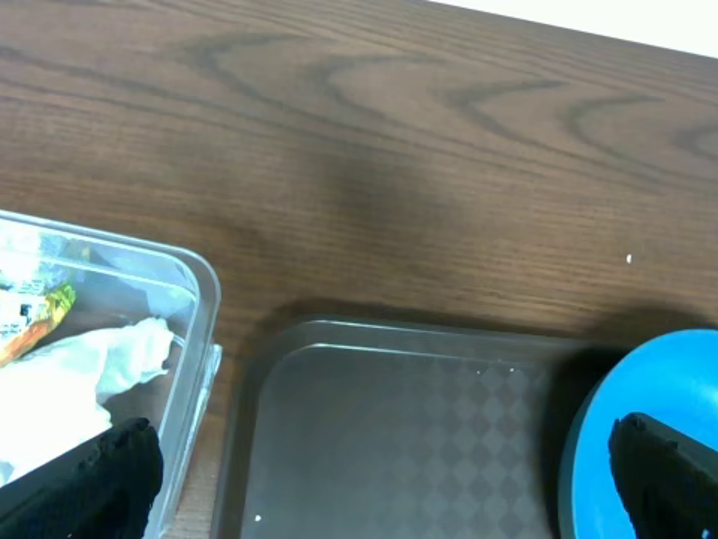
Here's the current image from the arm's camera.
Lateral offset direction of the white tissue near [38, 399] relative to the TCP: left or right?
a. left b. right
a
how far is the white tissue near [38, 399] in front of gripper along the direction its pointing
a. 4 inches b. 2 inches
a
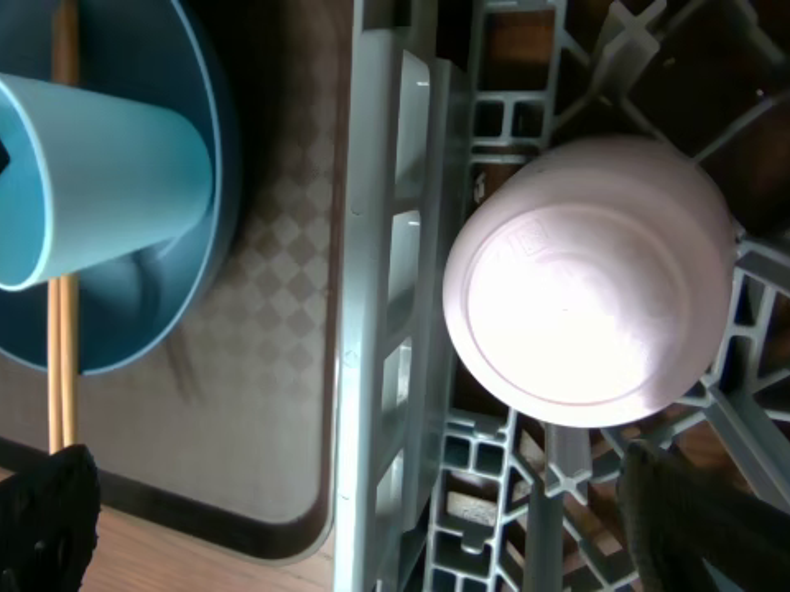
Lateral offset direction of the light blue cup near [99, 191] relative to the TCP: left or right?
a. left b. right
a
how far is the light blue cup near [99, 191] in front of gripper along the direction its pointing
a. 8 inches b. 4 inches
b
